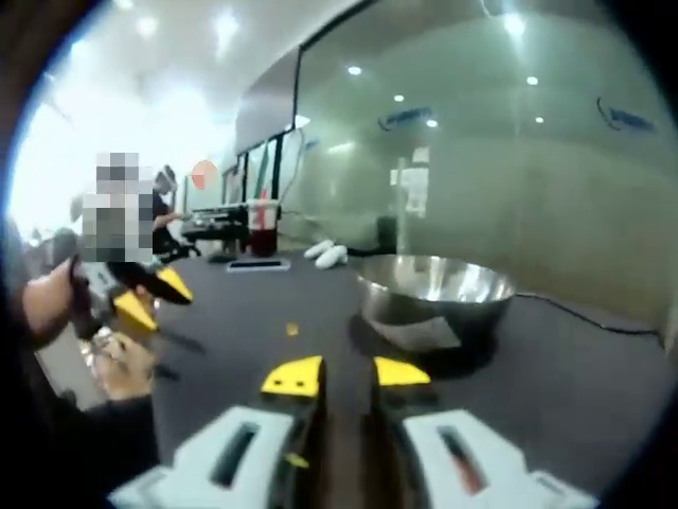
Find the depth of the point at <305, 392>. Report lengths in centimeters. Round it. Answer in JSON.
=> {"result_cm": 7}
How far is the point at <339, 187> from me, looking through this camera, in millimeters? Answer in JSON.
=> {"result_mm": 1011}
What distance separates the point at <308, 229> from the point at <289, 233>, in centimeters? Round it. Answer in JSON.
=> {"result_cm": 23}
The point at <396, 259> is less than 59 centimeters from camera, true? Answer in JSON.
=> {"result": true}
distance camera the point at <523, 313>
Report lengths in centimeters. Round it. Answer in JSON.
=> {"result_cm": 32}
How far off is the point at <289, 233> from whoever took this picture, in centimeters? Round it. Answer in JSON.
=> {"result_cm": 142}
